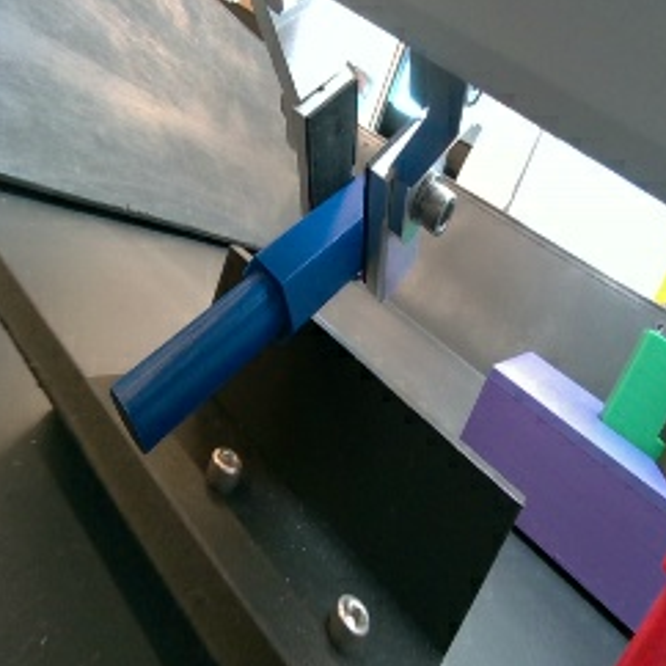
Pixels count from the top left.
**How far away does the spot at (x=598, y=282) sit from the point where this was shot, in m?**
0.484

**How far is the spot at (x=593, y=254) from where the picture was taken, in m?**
0.666

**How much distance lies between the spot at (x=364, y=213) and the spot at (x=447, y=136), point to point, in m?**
0.029

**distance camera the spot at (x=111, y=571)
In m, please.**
0.099

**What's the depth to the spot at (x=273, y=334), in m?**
0.123

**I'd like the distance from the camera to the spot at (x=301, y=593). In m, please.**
0.114

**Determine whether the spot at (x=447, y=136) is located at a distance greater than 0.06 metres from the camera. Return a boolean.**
True

